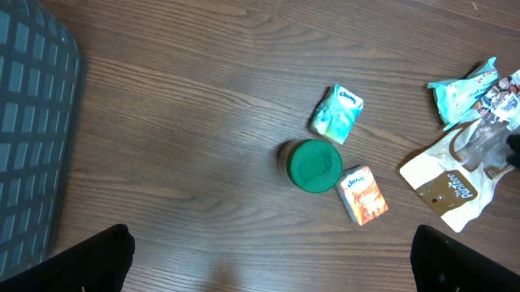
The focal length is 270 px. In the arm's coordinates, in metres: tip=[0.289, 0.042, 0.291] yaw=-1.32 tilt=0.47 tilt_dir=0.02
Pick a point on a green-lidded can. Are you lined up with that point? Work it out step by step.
Green-lidded can: pixel (311, 162)
Where the gripper would land: (236, 168)
Error right in the image ≈ 0.086 m
Error up in the image ≈ 0.015 m
Image right, in the arm's axes = (cos(yaw), sin(yaw)) = (cos(-1.32), sin(-1.32)) = (0.248, -0.969)
Image up, in the arm's axes = (-sin(yaw), cos(yaw)) = (0.969, 0.248)
Move = error right · image right + error up · image up = 0.086 · (0.248, -0.969) + 0.015 · (0.969, 0.248) = (0.036, -0.080) m
Goal = tip + move = (0.289, 0.042) + (0.036, -0.080) = (0.325, -0.038) m
Distance to move = √(0.036² + (-0.080)²) = 0.088 m
Lined up (within 0.02 m)? 0.088 ≥ 0.02, so no
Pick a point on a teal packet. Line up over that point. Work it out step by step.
Teal packet: pixel (457, 93)
Where the gripper would land: (236, 168)
Error right in the image ≈ 0.330 m
Error up in the image ≈ 0.117 m
Image right, in the arm's axes = (cos(yaw), sin(yaw)) = (cos(-1.32), sin(-1.32)) = (0.248, -0.969)
Image up, in the arm's axes = (-sin(yaw), cos(yaw)) = (0.969, 0.248)
Move = error right · image right + error up · image up = 0.330 · (0.248, -0.969) + 0.117 · (0.969, 0.248) = (0.195, -0.291) m
Goal = tip + move = (0.289, 0.042) + (0.195, -0.291) = (0.484, -0.249) m
Distance to move = √(0.195² + (-0.291)²) = 0.350 m
Lined up before the move (within 0.02 m)? 0.350 ≥ 0.02, so no
